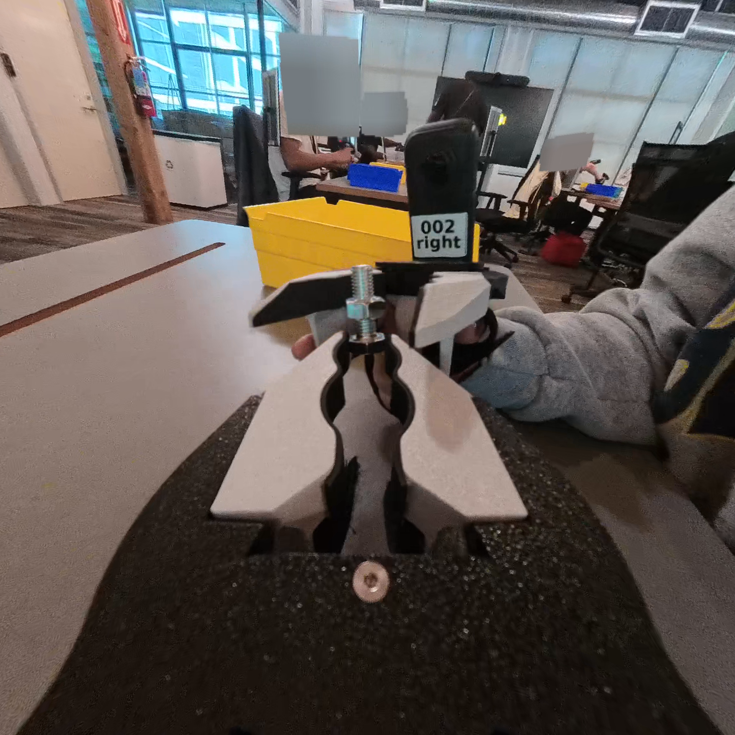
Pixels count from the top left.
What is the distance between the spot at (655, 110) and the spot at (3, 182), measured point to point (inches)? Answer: 333.1
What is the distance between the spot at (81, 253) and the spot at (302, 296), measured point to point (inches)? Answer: 21.7
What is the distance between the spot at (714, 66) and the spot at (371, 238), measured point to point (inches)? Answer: 300.1
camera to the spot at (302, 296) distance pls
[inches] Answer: 5.3
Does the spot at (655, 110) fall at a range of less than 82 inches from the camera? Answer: No.
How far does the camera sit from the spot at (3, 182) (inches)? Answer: 115.3
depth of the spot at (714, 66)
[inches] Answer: 173.2
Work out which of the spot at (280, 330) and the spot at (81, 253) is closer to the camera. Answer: spot at (280, 330)
